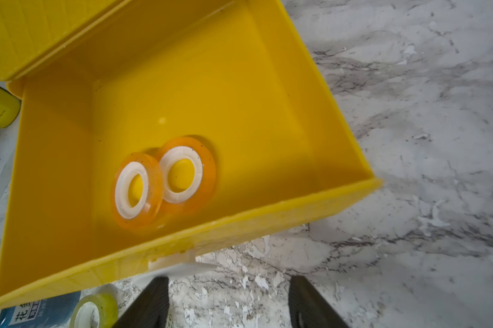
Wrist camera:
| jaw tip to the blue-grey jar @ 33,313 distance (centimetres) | 23.2 |
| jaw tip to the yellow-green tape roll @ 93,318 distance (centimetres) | 22.3 |
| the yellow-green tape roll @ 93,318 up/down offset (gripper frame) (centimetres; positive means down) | 15.0 |
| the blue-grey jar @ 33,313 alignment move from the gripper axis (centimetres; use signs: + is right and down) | [-19.0, 11.8] |
